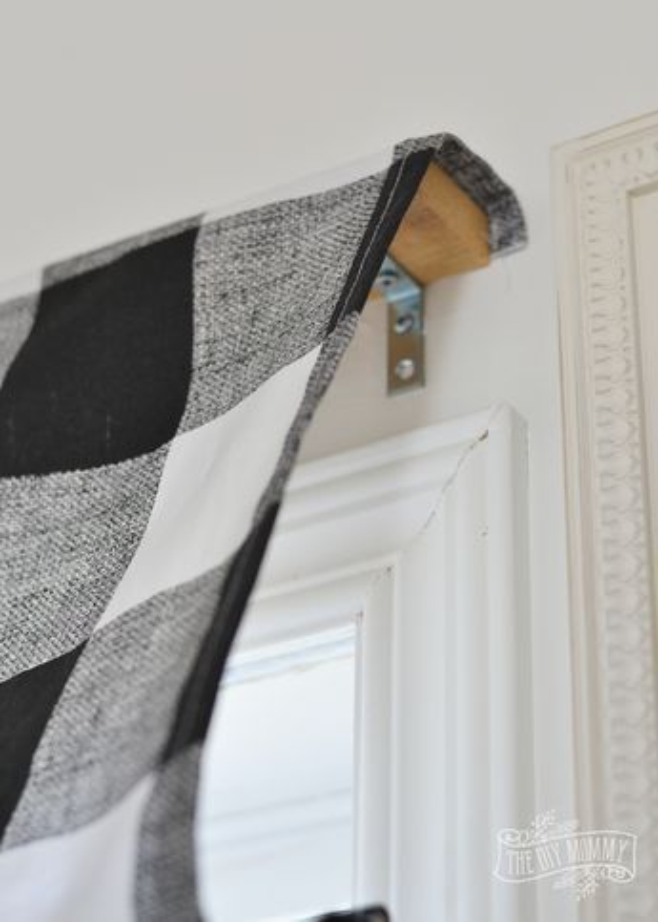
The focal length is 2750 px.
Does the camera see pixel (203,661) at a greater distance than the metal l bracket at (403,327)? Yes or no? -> No.
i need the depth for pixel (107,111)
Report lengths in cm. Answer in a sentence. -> Along the camera's viewing axis, pixel (107,111) is 117.8 centimeters out.
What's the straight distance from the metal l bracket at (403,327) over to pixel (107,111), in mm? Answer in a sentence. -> Between the metal l bracket at (403,327) and pixel (107,111), the distance is 221 millimeters.
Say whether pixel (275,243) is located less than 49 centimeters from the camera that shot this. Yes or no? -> No.
